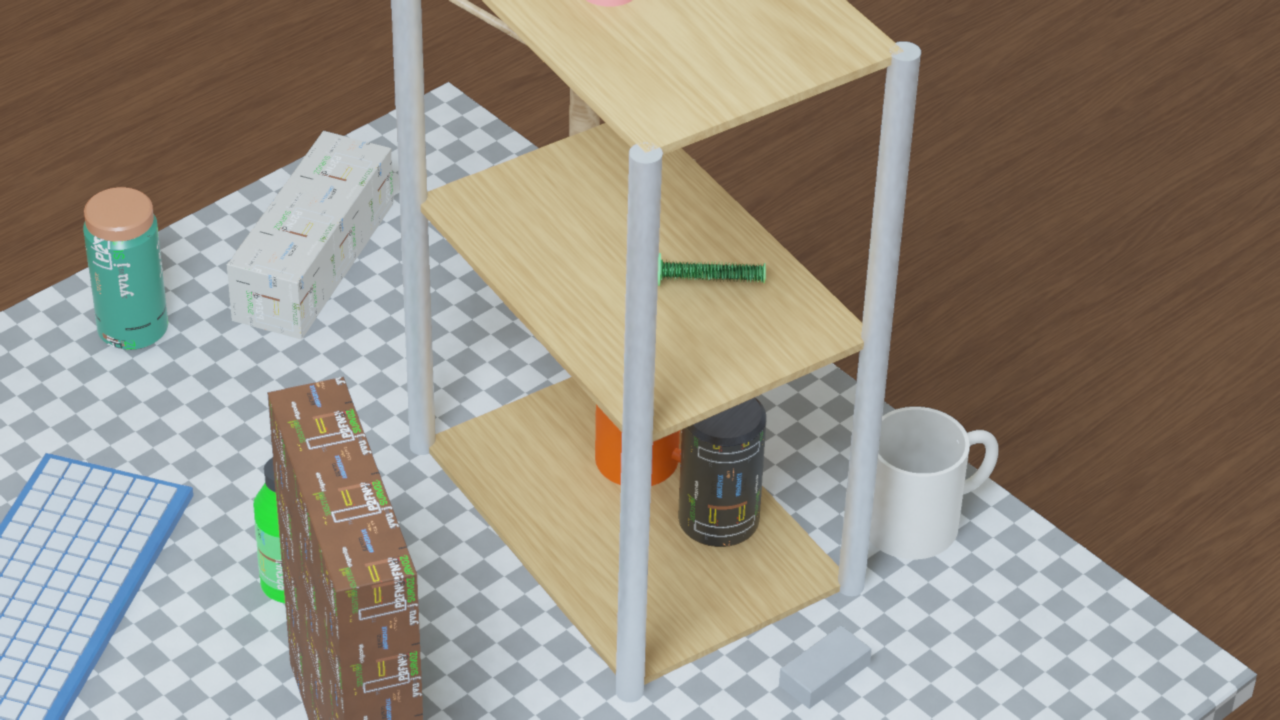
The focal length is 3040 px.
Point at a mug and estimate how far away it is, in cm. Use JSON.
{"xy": [923, 481], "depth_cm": 238.4}
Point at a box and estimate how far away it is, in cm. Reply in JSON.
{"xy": [310, 235], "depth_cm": 262.0}
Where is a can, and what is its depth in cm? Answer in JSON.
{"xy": [723, 475], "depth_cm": 237.9}
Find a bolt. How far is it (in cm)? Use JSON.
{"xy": [711, 271], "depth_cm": 226.4}
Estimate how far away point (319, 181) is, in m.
2.67
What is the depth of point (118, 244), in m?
2.52
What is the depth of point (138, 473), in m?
2.50
